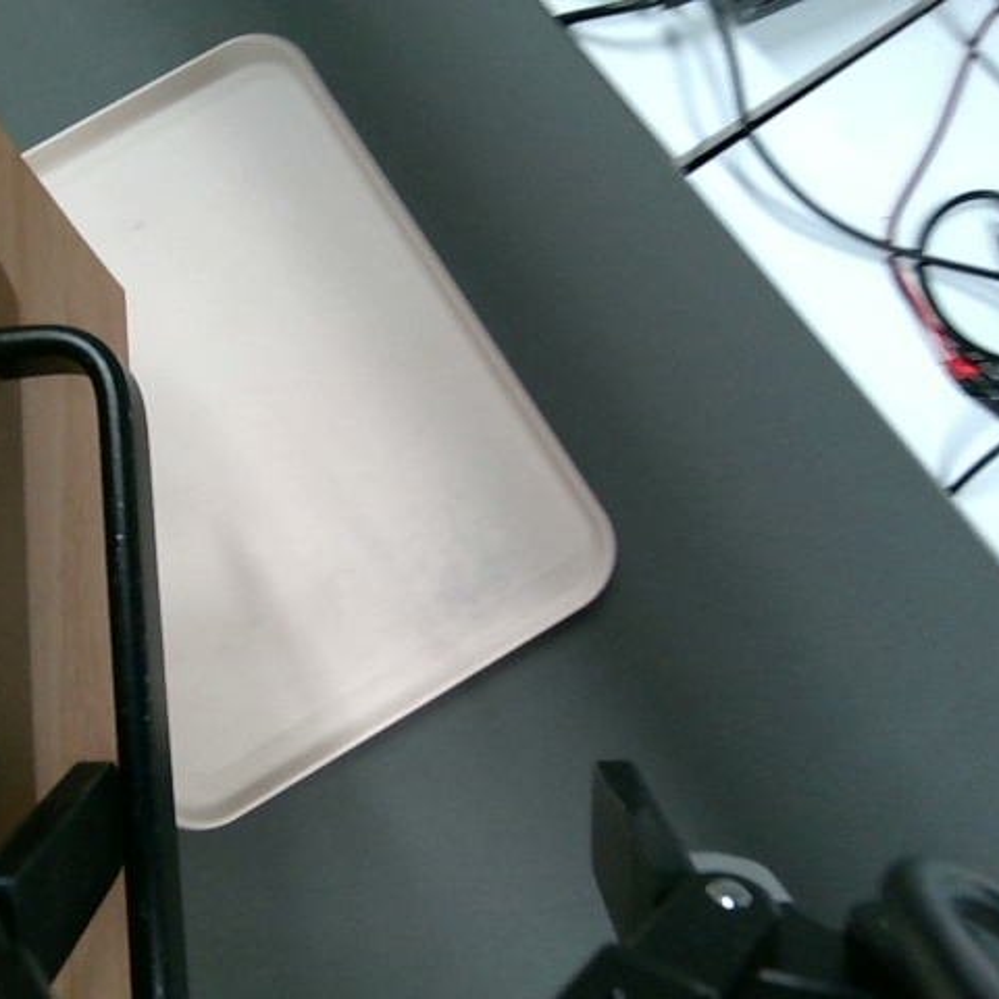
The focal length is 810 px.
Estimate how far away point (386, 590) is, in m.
0.422
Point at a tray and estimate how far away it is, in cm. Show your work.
Position in the image: (377, 521)
Opposite edges: (65, 133), (415, 706)
Size in the image = √((415 − 65)² + (706 − 133)²) = 671 px
Real size ≈ 38.6 cm
Depth = focal length × real size ÷ size in the image = 810 × 38.6 ÷ 671 = 46.6 cm
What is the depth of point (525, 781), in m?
0.403
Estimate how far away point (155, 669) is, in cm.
14.6
